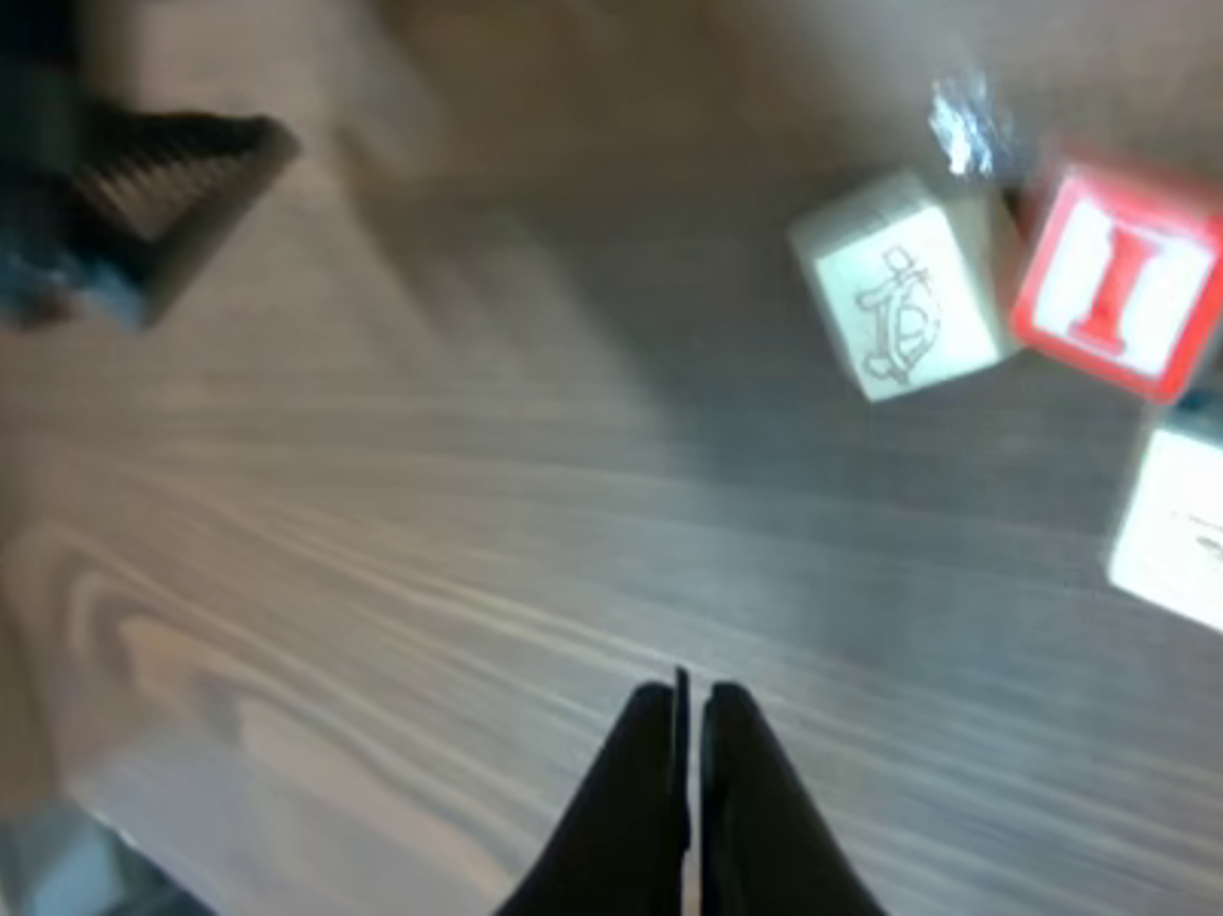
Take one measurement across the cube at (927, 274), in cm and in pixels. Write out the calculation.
Real span ~ 3.8 cm
Endpoints: (826, 318), (1017, 237)
Apparent span = sqrt((1017 - 826)**2 + (318 - 237)**2) = 207 px
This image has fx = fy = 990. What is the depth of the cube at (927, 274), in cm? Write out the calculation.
Distance from the camera = focal length * real span / apparent span = 990 * 3.8 / 207 = 18.2 cm
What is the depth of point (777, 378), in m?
0.24
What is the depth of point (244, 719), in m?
0.48
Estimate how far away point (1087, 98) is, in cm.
17.9
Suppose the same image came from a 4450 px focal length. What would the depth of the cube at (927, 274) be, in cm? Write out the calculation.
Distance from the camera = focal length * real span / apparent span = 4450 * 3.8 / 207 = 81.7 cm
